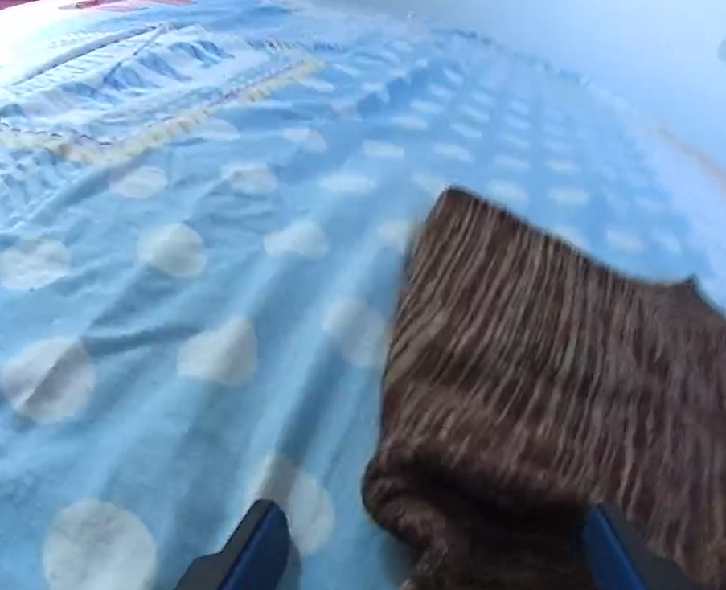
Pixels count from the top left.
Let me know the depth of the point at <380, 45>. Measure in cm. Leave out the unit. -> 59.2
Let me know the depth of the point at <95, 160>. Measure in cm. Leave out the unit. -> 21.7
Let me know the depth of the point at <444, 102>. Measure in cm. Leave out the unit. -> 46.2
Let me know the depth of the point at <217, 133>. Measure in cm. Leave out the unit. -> 27.0
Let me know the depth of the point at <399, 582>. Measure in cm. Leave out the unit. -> 10.7
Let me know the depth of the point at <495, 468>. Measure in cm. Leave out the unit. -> 11.5
